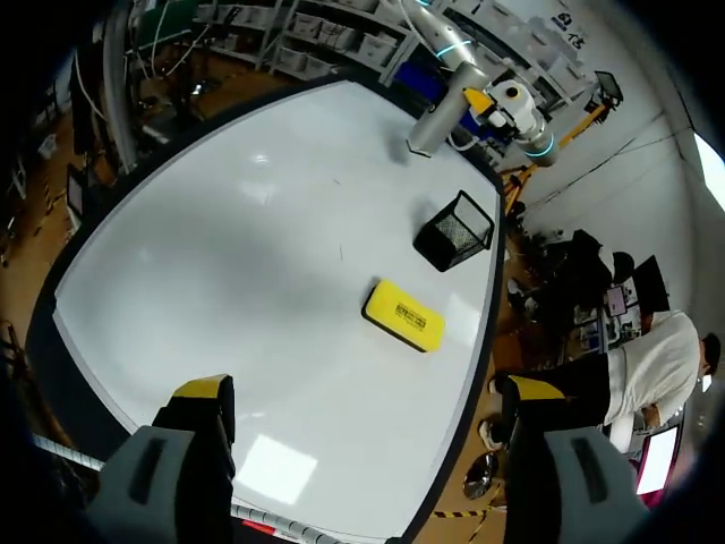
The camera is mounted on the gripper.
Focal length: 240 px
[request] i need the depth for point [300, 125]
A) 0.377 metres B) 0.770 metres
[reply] A)
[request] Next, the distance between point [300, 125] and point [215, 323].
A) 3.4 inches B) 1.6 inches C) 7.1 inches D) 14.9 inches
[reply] D)
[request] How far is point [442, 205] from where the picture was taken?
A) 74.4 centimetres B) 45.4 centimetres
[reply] B)
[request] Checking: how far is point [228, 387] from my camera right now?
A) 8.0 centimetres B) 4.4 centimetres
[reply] A)
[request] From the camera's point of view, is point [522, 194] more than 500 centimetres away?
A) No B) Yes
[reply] A)
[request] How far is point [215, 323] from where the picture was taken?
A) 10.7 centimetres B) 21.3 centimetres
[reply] B)
